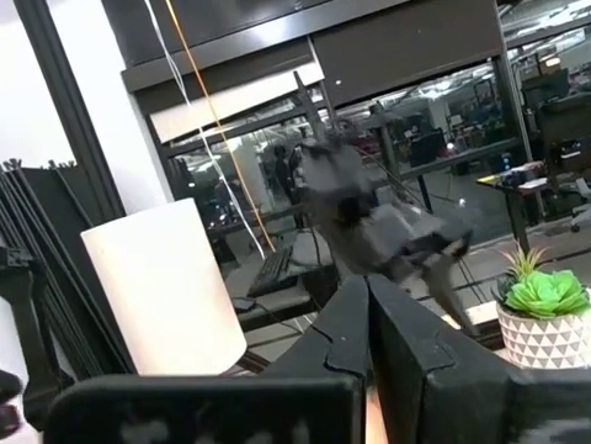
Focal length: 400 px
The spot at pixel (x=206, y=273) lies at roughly 58.2 centimeters from the camera.
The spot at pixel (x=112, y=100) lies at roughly 366.9 centimeters from the camera.
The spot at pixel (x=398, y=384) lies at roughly 7.4 centimeters from the camera.
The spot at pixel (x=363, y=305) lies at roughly 8.4 centimeters from the camera.
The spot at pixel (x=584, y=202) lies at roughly 349.5 centimeters from the camera.
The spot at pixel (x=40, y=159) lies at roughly 317.3 centimeters from the camera.
